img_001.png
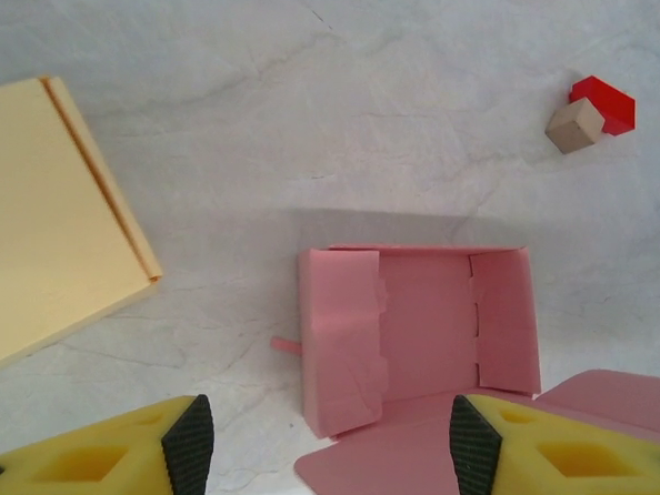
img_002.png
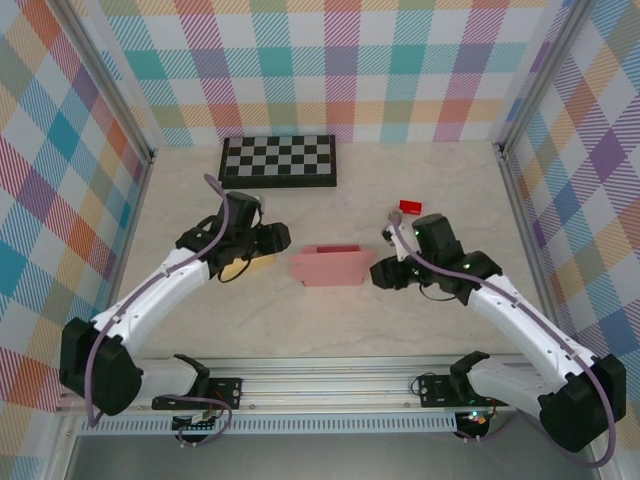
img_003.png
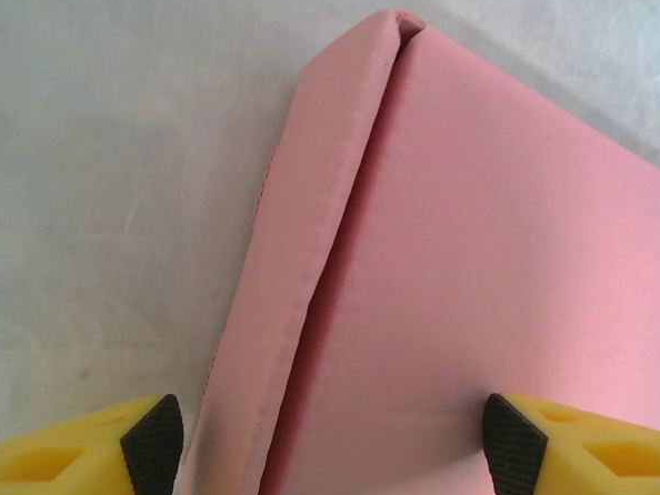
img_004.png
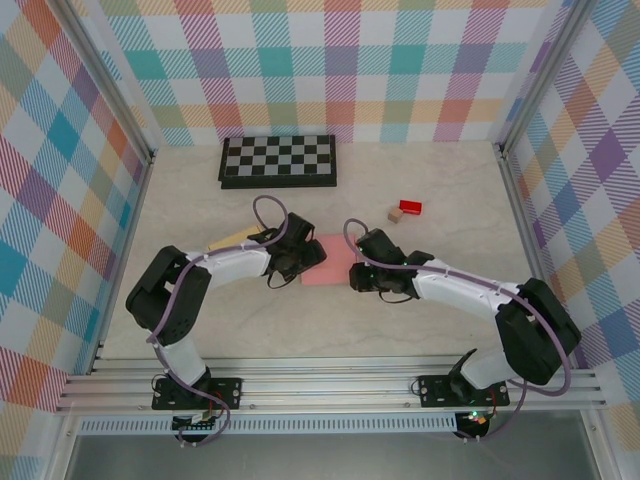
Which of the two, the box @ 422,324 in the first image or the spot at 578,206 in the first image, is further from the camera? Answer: spot at 578,206 in the first image
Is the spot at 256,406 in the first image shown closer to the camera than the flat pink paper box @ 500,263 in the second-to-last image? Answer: no
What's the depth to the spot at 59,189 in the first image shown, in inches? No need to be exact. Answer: 7
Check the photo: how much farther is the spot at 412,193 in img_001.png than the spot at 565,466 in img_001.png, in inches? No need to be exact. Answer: 10
